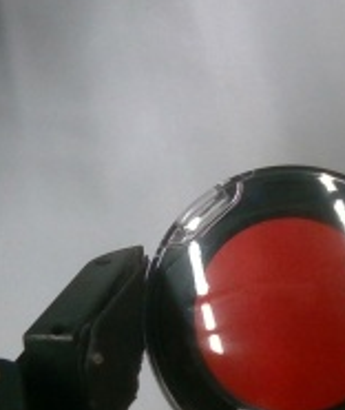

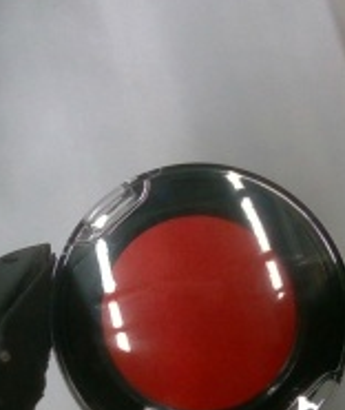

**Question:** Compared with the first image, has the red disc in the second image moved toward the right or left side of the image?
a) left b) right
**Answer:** a

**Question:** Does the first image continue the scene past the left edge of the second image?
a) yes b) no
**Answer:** a

